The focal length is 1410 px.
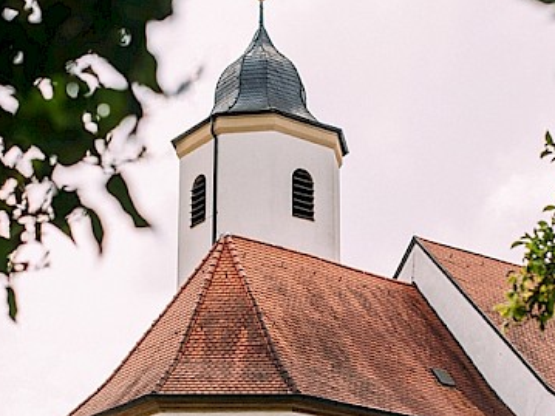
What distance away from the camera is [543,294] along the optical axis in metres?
10.9

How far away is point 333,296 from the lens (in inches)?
1060

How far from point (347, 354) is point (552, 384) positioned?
12.6ft

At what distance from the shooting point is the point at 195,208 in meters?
33.7

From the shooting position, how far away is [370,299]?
27694mm

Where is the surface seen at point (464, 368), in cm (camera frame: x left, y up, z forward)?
(-357, -307, 2689)

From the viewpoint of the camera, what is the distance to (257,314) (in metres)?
24.5

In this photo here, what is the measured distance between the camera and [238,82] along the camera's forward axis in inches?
1347

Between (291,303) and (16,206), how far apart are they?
898 inches

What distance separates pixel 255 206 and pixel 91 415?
9586mm

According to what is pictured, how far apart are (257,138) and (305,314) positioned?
8158mm

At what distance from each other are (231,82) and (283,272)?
9.05 meters

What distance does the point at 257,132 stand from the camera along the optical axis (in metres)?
33.0

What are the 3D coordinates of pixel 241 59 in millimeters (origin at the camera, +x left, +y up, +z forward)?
(894, 3714, 35226)

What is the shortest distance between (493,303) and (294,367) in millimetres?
6242

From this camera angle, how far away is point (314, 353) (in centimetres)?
2438

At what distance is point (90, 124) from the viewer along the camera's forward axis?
2941 mm

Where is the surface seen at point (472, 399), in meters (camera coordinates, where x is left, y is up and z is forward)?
(-3.56, -3.50, 25.74)
